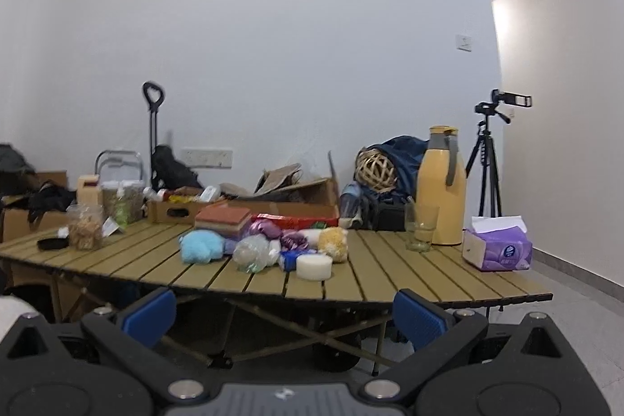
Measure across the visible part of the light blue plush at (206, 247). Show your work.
True size ≈ 8.7 cm
Endpoints: (179, 247), (224, 247)
Size in pixels = 224 − 179 = 45 px
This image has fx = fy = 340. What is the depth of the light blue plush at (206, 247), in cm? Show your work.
Distance = focal length × true size / size in pixels = 340 × 8.7 / 45 = 65.7 cm
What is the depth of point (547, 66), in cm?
193.2
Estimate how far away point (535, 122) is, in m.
2.154
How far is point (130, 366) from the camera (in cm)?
6.2
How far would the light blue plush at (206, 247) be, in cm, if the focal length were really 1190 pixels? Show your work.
Distance = focal length × true size / size in pixels = 1190 × 8.7 / 45 = 230.1 cm
